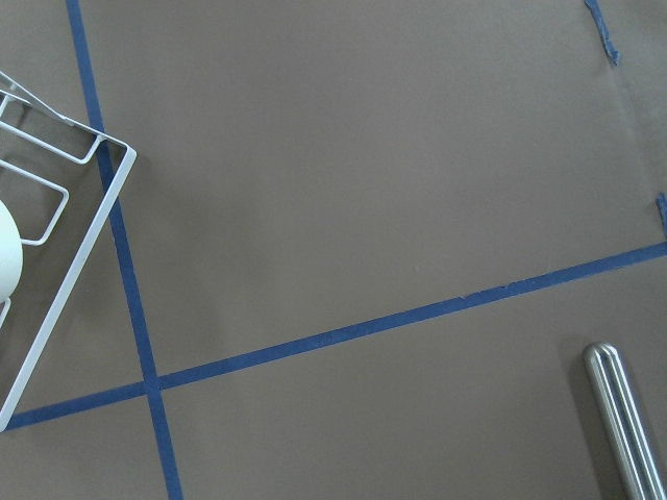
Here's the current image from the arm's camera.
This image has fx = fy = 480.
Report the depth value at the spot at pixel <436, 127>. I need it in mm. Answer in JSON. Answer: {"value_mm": 375}
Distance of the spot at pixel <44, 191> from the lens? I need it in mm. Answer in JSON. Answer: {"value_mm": 365}
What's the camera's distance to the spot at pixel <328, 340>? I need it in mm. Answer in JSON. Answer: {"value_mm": 354}
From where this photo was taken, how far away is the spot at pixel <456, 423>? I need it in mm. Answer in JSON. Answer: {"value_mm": 347}
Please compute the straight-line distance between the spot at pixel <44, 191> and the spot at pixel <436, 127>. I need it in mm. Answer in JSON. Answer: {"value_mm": 302}
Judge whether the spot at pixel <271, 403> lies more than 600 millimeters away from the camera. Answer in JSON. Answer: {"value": false}
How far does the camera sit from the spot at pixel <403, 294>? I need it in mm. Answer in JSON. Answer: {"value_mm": 359}
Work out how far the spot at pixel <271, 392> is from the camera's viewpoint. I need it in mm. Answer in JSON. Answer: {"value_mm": 349}
